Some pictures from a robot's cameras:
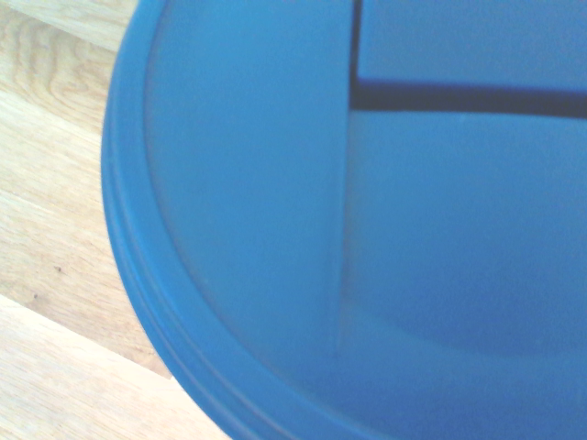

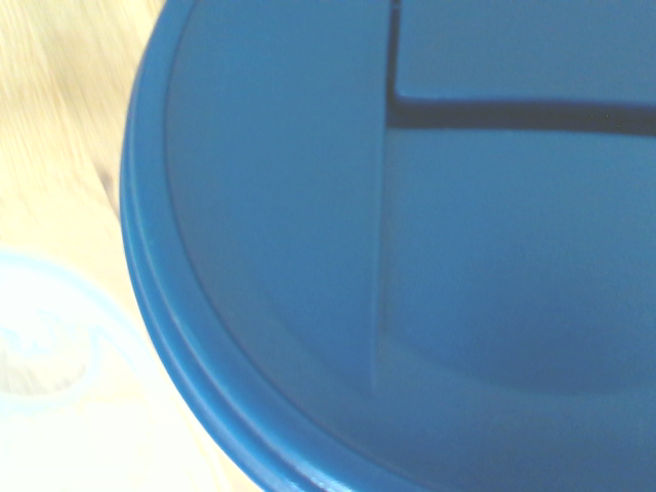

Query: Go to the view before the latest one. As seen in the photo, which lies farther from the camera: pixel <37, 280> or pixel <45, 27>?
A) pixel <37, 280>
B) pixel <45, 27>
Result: B) pixel <45, 27>
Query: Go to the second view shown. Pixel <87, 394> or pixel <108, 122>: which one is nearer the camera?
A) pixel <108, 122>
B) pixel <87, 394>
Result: A) pixel <108, 122>
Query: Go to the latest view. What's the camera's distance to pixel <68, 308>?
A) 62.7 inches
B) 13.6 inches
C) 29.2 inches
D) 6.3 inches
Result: B) 13.6 inches
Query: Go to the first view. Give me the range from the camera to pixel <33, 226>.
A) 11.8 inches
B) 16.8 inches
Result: A) 11.8 inches
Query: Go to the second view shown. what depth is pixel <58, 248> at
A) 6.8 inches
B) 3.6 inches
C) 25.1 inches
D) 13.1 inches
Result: D) 13.1 inches
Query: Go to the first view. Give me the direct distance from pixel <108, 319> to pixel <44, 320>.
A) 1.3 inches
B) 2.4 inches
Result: A) 1.3 inches
